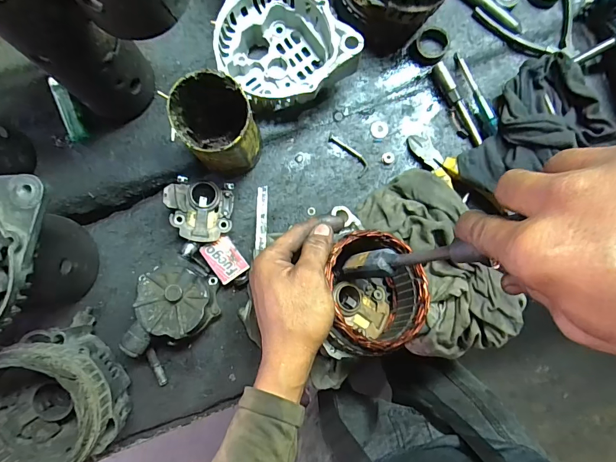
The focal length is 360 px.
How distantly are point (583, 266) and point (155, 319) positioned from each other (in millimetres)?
379

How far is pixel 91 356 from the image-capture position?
14.49 inches

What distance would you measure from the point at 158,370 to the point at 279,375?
8.83 inches

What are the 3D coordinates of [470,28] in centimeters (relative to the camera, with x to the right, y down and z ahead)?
(20.2, -24.9, 47.2)

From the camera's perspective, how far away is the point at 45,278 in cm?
35.3

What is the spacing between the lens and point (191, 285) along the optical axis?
1.278 feet

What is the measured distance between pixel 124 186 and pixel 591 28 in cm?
61.6

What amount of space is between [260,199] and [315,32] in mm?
198

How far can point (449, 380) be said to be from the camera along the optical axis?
0.62m

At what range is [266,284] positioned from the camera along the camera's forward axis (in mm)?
299

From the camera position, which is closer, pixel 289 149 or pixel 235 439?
pixel 235 439

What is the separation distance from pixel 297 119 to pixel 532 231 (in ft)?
1.17

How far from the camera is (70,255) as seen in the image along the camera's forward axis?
386 mm

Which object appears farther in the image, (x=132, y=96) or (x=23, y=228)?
(x=132, y=96)

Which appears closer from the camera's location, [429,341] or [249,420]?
[249,420]

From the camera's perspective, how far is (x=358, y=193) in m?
0.45

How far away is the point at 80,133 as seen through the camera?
0.45 metres

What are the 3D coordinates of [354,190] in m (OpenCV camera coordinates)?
(0.057, -0.048, 0.453)

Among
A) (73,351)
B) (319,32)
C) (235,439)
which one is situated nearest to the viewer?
(235,439)

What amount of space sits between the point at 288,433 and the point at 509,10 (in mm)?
536

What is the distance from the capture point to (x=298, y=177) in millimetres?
453

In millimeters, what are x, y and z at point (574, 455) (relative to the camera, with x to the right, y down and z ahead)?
(967, 816, 1238)

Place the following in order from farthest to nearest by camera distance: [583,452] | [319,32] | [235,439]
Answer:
[583,452], [319,32], [235,439]
